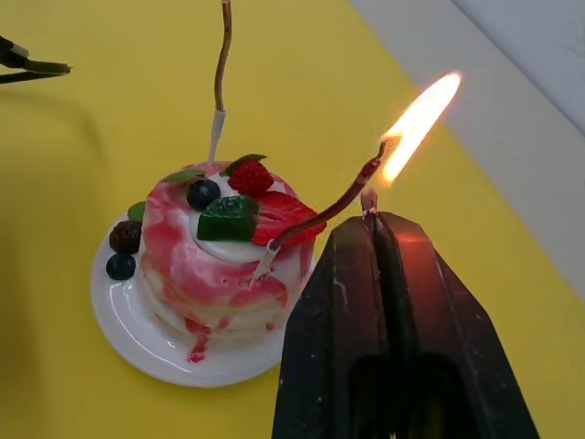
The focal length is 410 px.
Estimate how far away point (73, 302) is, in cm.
21.4
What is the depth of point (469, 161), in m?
0.430
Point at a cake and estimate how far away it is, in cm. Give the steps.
Position in the image: (212, 215)
Opposite edges: (151, 307), (297, 195)
Size in pixels = √((297 − 151)² + (307 − 195)²) = 184 px
Real size ≈ 9.0 cm
Depth = focal length × real size / size in pixels = 410 × 9.0 / 184 = 20.1 cm
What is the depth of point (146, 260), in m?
0.193
